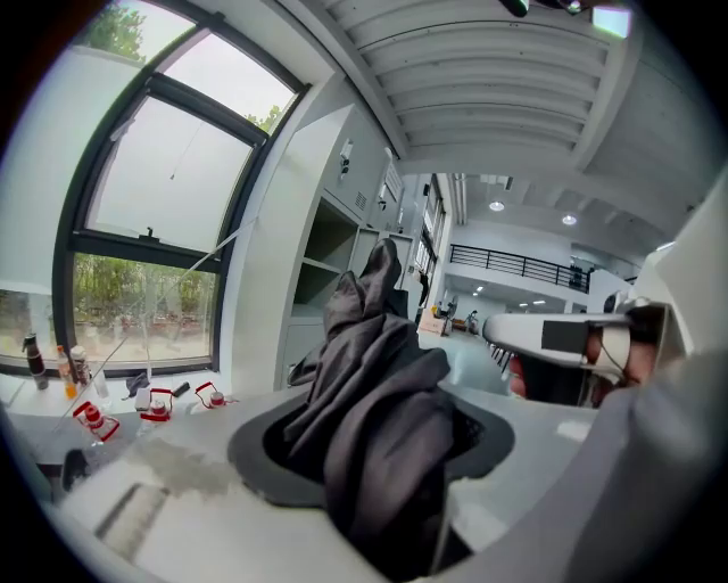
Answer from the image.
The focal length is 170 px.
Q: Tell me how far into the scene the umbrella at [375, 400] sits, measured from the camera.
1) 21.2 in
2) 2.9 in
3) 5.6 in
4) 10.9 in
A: 2)
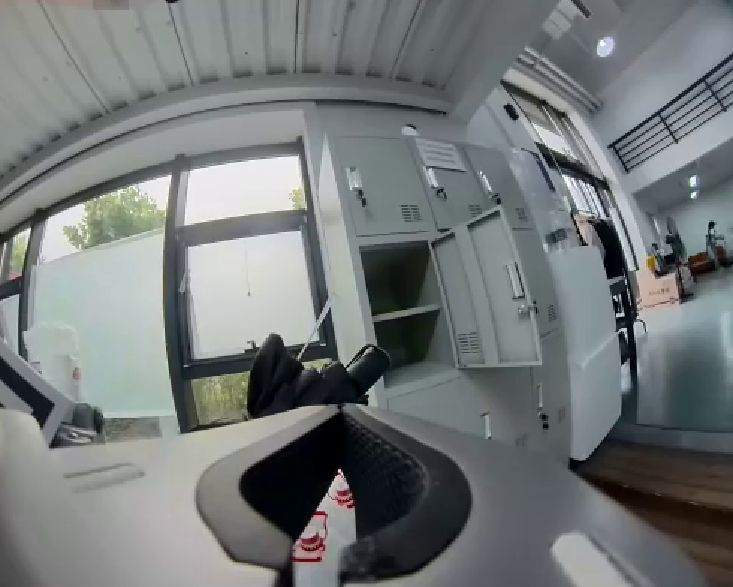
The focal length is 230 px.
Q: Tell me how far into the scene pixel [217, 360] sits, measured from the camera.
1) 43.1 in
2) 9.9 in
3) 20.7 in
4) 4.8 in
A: 1)
